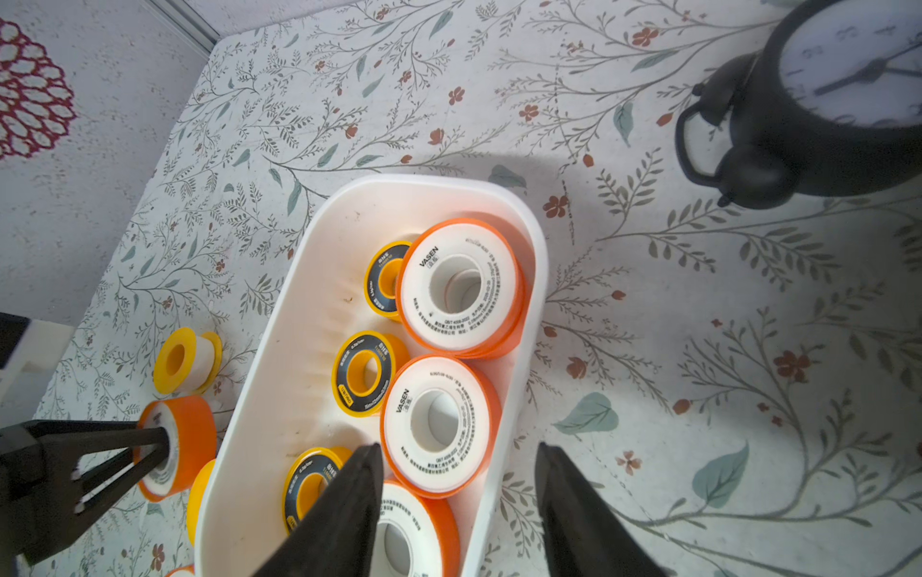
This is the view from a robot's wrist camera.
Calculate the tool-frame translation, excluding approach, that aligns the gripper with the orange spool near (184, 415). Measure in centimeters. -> 22.1 left, then 11.8 down
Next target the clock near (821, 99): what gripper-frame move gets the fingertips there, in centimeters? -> 17.2 right, then 9.2 up, then 11.1 forward
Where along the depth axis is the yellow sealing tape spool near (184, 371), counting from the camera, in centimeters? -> 29.5
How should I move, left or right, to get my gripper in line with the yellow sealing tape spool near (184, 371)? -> left
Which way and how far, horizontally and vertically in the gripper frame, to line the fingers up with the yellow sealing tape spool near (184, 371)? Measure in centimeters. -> 25.2 left, then 11.2 down
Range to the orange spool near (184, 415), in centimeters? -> 25.9
